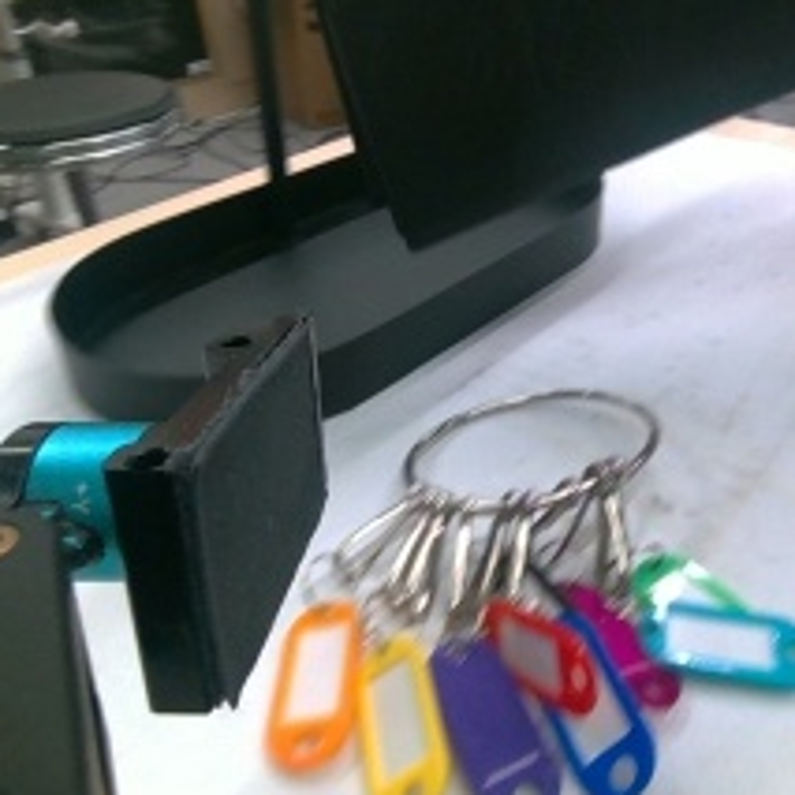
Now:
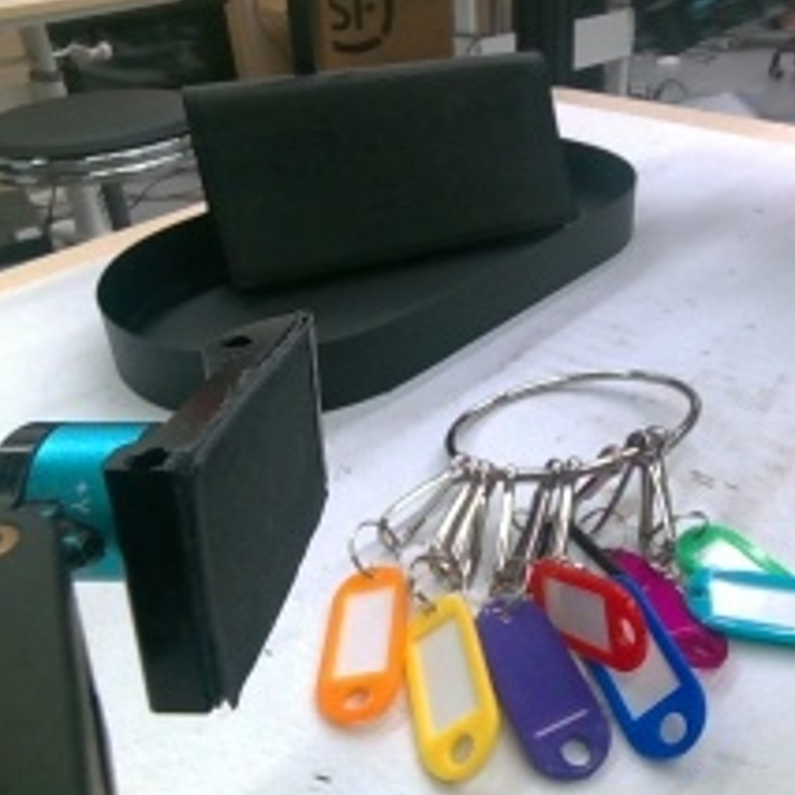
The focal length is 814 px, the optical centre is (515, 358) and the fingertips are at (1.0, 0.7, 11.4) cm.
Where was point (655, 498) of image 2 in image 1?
[611, 531]
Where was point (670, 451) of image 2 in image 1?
[628, 481]
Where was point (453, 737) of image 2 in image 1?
[404, 784]
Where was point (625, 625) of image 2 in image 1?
[576, 669]
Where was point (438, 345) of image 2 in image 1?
[402, 360]
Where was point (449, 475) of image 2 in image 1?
[407, 505]
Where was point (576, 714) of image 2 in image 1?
[527, 759]
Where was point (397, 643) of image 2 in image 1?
[349, 684]
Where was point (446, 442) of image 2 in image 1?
[404, 468]
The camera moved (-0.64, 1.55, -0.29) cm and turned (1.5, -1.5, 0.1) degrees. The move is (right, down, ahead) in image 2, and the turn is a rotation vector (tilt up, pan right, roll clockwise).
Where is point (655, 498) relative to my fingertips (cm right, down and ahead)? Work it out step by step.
Match in image 1: (611, 531)
Lens distortion: small
Without the rotation = (611, 531) rotated by (-1.5, 1.5, -0.1) degrees = (634, 554)
Parallax in y = 554 − 498 = 56 px
Pixels from centre = 554 − 358 = 196 px
Depth = (focal length × move down − pixels from centre × move ahead) ÷ parallax = (814 × 1.55 − 196 × (-0.29)) ÷ 56 = (1261.7 − (-56.84)) ÷ 56 = 1318.54 ÷ 56 = 23.5 cm
Right of the camera = (x − centre x) × depth ÷ focal length = (655 − 515) × 23.5 ÷ 814 = 4.0 cm
Down from the camera = (y − centre y) × depth ÷ focal length = (498 − 358) × 23.5 ÷ 814 = 4.0 cm
From the fingertips = (right, down, depth) − fingertips = (4.0, 4.0, 23.5) − (1.0, 0.7, 11.4) = (3.0, 3.3, 12.1) cm
Would the fingertips close on that exact spot? no
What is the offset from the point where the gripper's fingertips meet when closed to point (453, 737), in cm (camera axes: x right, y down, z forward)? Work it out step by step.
Match in image 1: (404, 784)
Lens distortion: small
Without the rotation = (404, 784) rotated by (-1.5, 1.5, -0.1) degrees = (425, 810)
Parallax in y = 810 − 737 = 73 px
Pixels from centre = 810 − 358 = 452 px
Depth = (focal length × move down − pixels from centre × move ahead) ÷ parallax = (814 × 1.55 − 452 × (-0.29)) ÷ 73 = (1261.7 − (-131.08)) ÷ 73 = 1392.78 ÷ 73 = 19.1 cm
Right of the camera = (x − centre x) × depth ÷ focal length = (453 − 515) × 19.1 ÷ 814 = -1.5 cm
Down from the camera = (y − centre y) × depth ÷ focal length = (737 − 358) × 19.1 ÷ 814 = 8.9 cm
From the fingertips = (right, down, depth) − fingertips = (-1.5, 8.9, 19.1) − (1.0, 0.7, 11.4) = (-2.5, 8.2, 7.7) cm
Would the fingertips close on that exact spot? no
